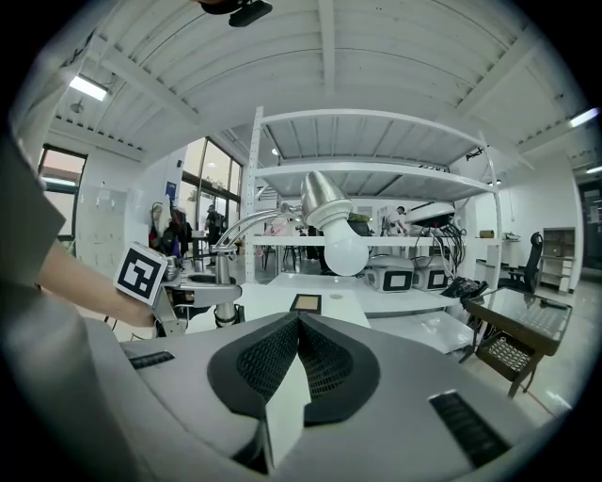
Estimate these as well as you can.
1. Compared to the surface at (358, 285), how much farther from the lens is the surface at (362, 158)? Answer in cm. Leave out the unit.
20.6
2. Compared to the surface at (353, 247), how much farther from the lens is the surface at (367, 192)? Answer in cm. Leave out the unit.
103.7
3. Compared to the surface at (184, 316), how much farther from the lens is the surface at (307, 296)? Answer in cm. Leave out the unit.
40.3
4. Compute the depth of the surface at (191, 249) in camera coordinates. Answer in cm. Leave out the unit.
337.9
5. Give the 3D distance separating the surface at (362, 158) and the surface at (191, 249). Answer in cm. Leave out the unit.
439.2
